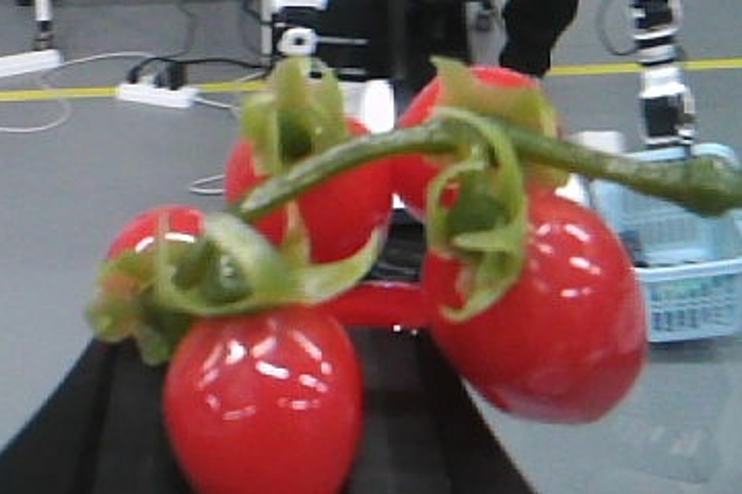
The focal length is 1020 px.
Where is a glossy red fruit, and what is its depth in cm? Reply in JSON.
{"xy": [262, 387], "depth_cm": 9.2}
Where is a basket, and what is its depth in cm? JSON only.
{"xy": [685, 299], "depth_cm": 172.5}
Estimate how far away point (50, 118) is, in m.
2.757
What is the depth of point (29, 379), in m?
1.817
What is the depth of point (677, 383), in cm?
173.7
